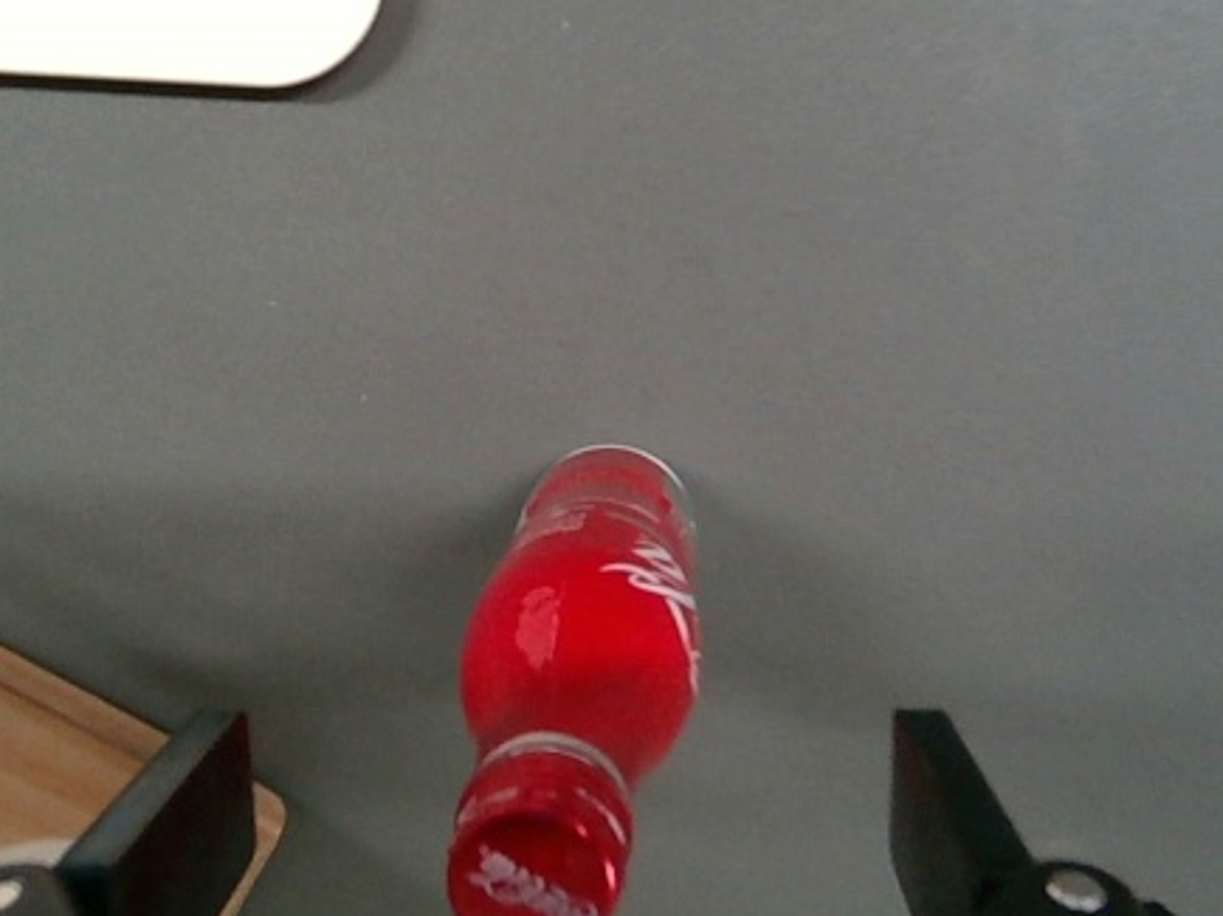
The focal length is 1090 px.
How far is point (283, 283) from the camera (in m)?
0.330
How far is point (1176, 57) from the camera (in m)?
0.319
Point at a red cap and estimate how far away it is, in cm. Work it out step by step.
Position in the image: (542, 838)
Edges: (456, 833), (623, 871)
Size in the image = √((623 - 456)² + (871 - 833)²) = 171 px
Actual size ≈ 2.6 cm
Distance = focal length × actual size / size in the image = 1090 × 2.6 / 171 = 16.6 cm
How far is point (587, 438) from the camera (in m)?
0.335
